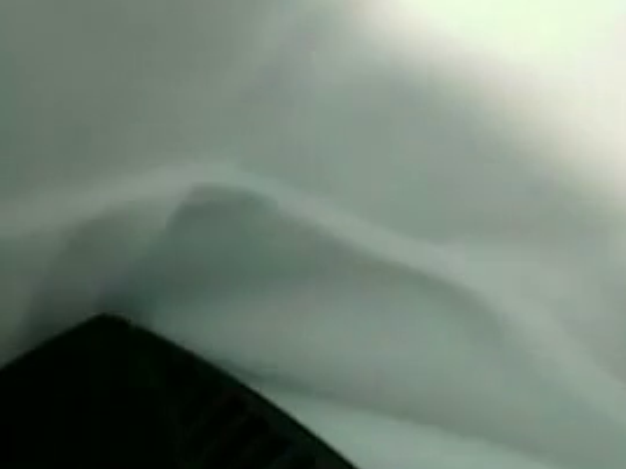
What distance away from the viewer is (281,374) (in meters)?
0.132

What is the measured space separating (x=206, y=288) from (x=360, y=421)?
0.027 metres

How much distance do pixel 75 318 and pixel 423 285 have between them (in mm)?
43

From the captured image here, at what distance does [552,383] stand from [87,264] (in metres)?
0.058

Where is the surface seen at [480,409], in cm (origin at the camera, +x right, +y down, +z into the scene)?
(2.0, 2.2, 13.4)

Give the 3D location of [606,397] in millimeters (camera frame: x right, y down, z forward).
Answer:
(35, 20, 134)

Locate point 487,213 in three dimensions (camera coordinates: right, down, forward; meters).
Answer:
(0.019, -0.002, 0.121)

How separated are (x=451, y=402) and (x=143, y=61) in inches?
2.26

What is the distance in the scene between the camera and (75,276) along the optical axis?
0.410 feet

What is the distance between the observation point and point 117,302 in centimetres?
12.9

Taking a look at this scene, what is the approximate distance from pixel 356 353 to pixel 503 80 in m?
0.039

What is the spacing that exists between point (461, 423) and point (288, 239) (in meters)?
0.034

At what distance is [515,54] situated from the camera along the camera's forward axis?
109mm

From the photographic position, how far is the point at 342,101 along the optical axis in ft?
0.373

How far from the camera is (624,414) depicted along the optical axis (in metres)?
0.136

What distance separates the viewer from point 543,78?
0.111 meters

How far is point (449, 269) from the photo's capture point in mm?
124

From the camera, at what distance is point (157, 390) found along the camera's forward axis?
0.387 ft
